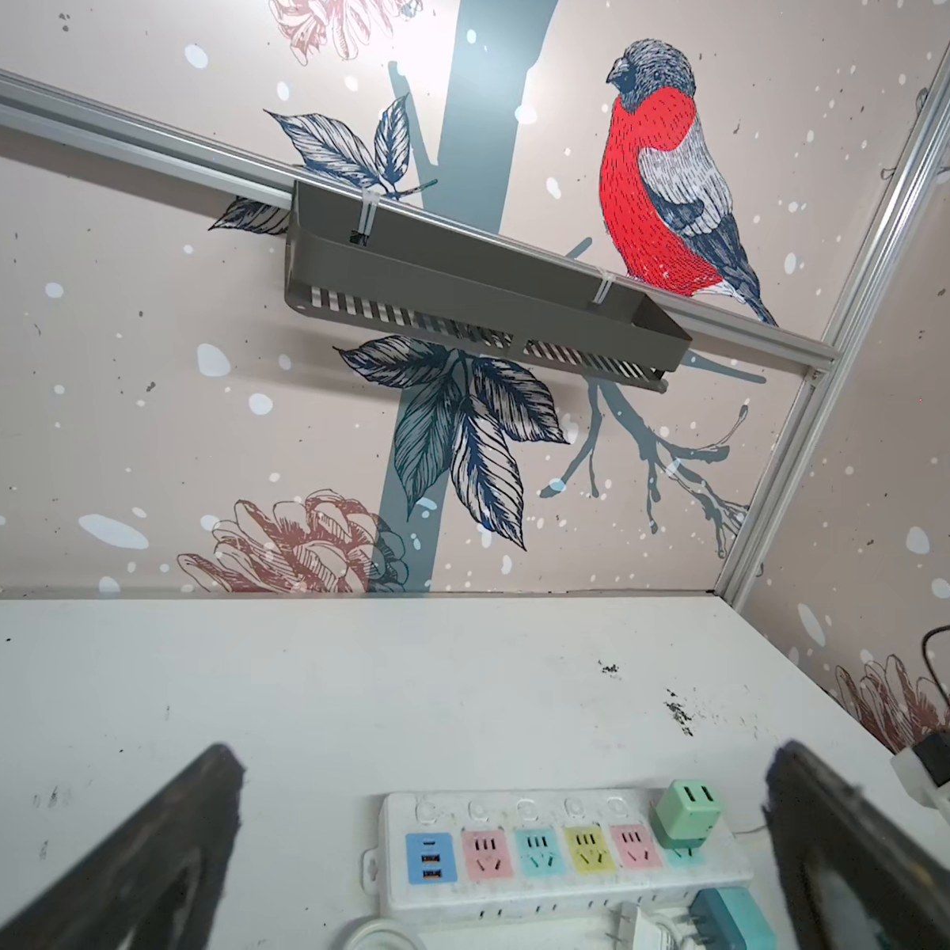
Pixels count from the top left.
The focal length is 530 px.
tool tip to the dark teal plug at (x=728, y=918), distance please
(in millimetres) 445 millimetres
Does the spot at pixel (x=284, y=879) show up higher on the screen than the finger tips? no
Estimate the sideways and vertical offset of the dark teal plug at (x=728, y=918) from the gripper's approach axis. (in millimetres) 175 millimetres right, 380 millimetres down
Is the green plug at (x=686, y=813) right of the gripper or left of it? right
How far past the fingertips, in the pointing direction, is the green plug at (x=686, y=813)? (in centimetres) 19.6 centimetres
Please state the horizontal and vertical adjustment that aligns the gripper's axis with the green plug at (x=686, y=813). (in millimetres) 149 millimetres right, 331 millimetres down
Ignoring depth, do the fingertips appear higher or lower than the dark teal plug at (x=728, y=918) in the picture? higher
